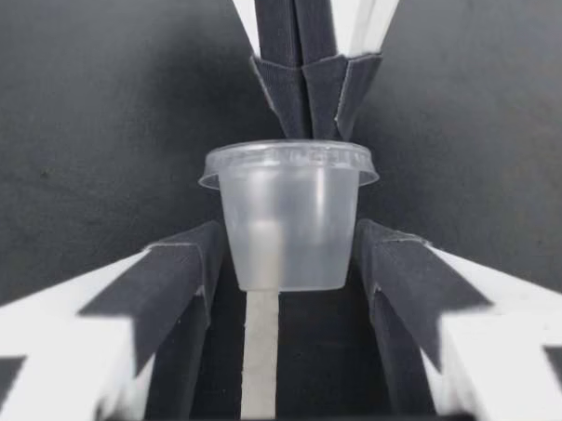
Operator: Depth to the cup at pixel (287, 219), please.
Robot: 111 mm
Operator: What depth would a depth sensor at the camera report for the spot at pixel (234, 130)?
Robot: 177 mm
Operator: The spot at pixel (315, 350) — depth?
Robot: 151 mm
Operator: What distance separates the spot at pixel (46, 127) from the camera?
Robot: 178 mm
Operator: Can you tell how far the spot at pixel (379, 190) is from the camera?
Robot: 170 mm
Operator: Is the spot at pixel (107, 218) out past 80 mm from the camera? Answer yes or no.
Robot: yes
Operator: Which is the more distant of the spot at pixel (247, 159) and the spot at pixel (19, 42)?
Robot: the spot at pixel (19, 42)
